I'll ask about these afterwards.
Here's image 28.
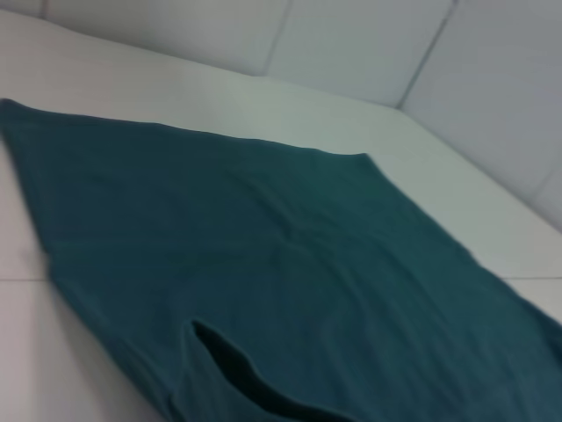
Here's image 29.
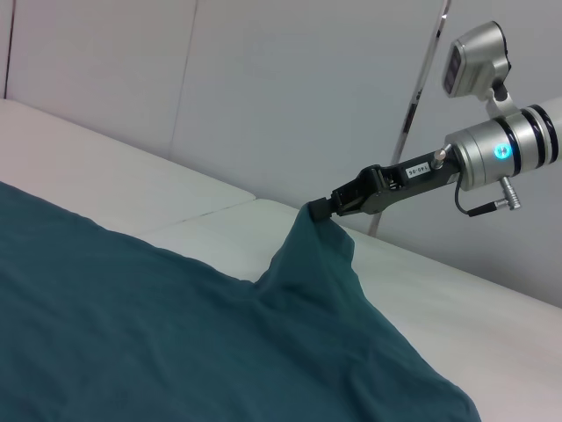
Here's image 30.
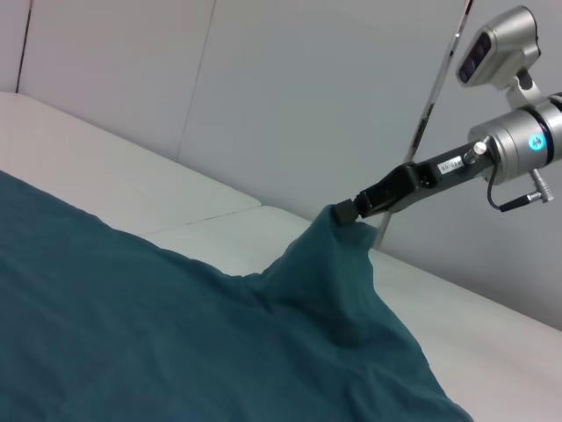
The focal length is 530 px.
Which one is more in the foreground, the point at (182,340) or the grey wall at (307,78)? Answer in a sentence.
Comparing the point at (182,340) and the grey wall at (307,78), the smaller distance from the camera belongs to the point at (182,340).
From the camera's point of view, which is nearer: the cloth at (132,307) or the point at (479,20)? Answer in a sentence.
For the cloth at (132,307) versus the point at (479,20), closer to the camera is the cloth at (132,307).
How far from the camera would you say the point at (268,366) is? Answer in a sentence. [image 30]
Looking through the camera, the point at (268,366) is about 0.408 metres away.
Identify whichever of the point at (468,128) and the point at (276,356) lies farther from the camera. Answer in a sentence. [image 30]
Looking at the point at (468,128) and the point at (276,356), the one further back is the point at (468,128).
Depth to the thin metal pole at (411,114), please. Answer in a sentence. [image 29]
The scene depth at the thin metal pole at (411,114) is 0.780 metres.
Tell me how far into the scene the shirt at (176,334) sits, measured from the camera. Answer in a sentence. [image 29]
From where the picture was taken, the shirt at (176,334) is about 0.412 metres away.
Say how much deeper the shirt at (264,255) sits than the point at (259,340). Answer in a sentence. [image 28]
Along the viewing axis, the shirt at (264,255) lies beyond the point at (259,340) by 0.097 metres.
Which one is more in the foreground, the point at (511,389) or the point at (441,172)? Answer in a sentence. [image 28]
The nearer to the camera, of the point at (511,389) and the point at (441,172), is the point at (511,389).
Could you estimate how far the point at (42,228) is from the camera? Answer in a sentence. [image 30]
Looking through the camera, the point at (42,228) is about 0.519 metres away.
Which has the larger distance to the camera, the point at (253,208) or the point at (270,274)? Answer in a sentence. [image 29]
Comparing the point at (270,274) and the point at (253,208), the more distant object is the point at (253,208).
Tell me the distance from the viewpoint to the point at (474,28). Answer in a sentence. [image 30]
The estimated depth of the point at (474,28) from the camera is 0.732 metres.
